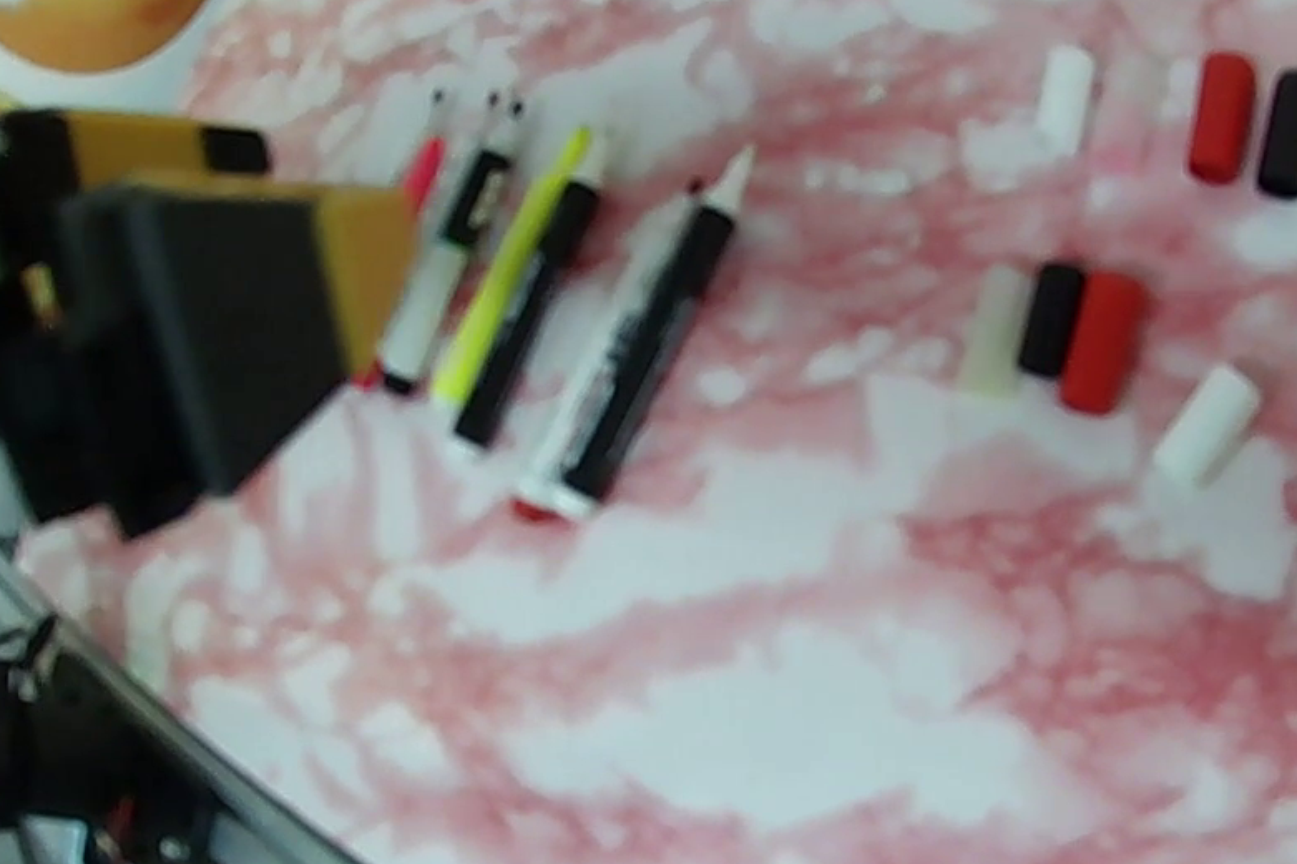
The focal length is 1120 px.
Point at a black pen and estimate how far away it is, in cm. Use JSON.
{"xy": [570, 223], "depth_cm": 40.3}
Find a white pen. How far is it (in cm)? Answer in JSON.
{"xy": [459, 216], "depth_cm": 43.4}
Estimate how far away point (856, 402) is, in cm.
33.3
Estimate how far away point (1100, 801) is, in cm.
26.3
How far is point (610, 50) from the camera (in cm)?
43.7
